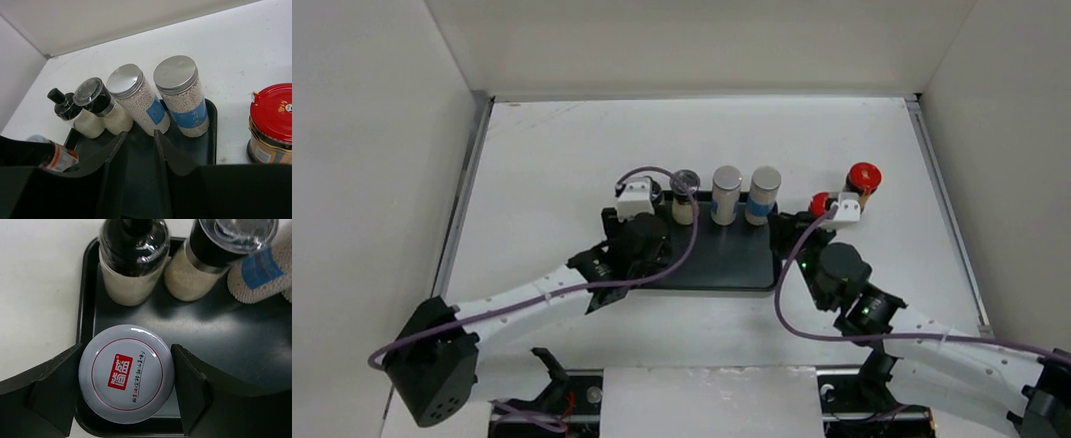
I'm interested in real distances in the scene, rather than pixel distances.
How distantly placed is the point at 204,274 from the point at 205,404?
0.158 meters

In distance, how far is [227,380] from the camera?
8.4cm

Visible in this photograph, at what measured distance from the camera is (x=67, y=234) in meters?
0.276

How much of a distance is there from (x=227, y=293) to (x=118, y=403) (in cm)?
22.7

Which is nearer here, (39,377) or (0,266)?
(39,377)

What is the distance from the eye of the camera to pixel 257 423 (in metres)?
0.053

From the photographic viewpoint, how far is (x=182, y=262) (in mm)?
219

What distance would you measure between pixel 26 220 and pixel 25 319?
0.138 m

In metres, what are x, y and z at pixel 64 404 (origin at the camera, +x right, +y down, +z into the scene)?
(-0.042, 0.039, 0.105)

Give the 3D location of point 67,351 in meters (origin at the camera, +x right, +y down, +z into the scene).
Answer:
(-0.048, 0.014, 0.124)

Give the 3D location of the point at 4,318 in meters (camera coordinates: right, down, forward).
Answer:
(-0.175, -0.012, 0.248)

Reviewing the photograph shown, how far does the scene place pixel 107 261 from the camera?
6.90 inches

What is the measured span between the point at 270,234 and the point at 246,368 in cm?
17.3

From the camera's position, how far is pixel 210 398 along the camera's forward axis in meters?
0.075

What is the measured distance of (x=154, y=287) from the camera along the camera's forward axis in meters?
0.279

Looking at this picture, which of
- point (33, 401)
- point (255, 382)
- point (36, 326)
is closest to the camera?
point (33, 401)

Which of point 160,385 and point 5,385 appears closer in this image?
point 5,385

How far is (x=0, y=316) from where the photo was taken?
24.7 cm

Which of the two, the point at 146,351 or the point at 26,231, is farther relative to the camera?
the point at 26,231

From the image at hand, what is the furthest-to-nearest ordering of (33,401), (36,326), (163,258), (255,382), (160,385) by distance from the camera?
(255,382) > (36,326) > (163,258) > (160,385) > (33,401)

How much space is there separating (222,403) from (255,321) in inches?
10.17

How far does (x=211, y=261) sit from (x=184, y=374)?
112 millimetres

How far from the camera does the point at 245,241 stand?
0.155 metres
